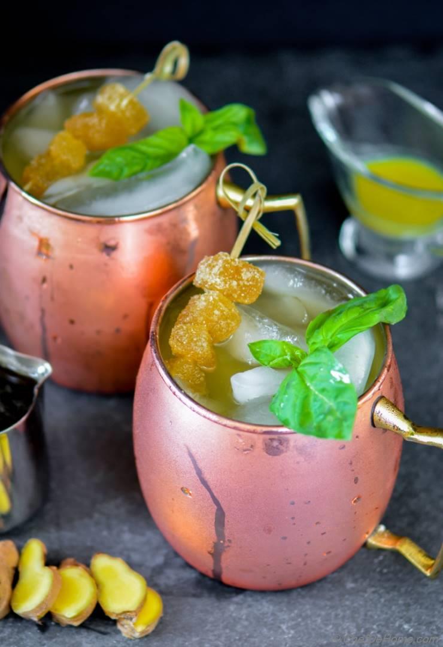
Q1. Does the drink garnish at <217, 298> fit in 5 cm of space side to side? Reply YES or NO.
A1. YES

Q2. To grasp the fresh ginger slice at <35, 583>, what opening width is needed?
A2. around 1.5 cm

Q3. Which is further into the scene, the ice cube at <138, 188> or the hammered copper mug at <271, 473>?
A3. the ice cube

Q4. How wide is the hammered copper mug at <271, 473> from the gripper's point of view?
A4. around 11.0 cm

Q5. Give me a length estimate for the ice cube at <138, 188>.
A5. around 6.3 cm

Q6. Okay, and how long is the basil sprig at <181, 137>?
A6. around 6.9 cm

